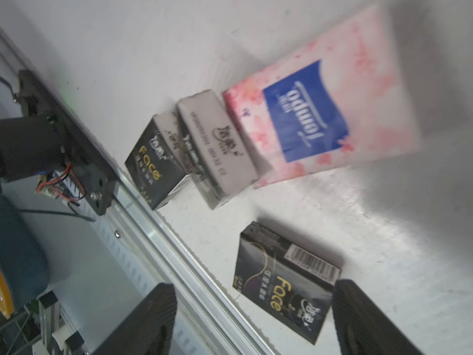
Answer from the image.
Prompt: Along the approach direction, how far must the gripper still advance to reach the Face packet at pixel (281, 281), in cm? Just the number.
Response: 3

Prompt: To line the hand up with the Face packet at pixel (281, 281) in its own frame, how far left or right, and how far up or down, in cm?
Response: right: 2 and down: 3

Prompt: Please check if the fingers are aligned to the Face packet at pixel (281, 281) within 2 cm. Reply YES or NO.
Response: NO

